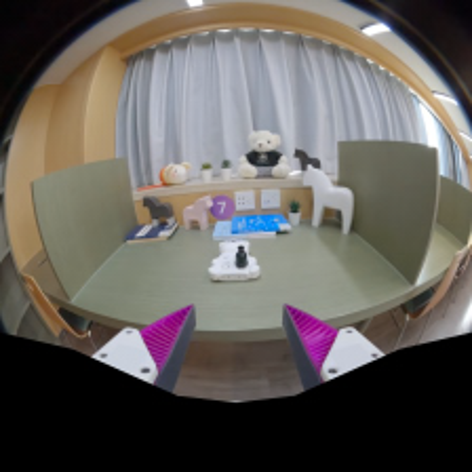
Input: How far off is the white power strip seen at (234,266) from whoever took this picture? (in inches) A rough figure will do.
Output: About 19in.
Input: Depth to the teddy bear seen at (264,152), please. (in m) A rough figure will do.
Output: It's 0.81m away.
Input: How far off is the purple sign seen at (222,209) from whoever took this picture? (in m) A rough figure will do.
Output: The camera is 0.84m from the purple sign seen at (222,209).
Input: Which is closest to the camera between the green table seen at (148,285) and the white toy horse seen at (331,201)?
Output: The green table is nearer the lens.
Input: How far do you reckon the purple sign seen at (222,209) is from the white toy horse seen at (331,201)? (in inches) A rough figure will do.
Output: 19in
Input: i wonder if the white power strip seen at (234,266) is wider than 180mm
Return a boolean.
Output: false
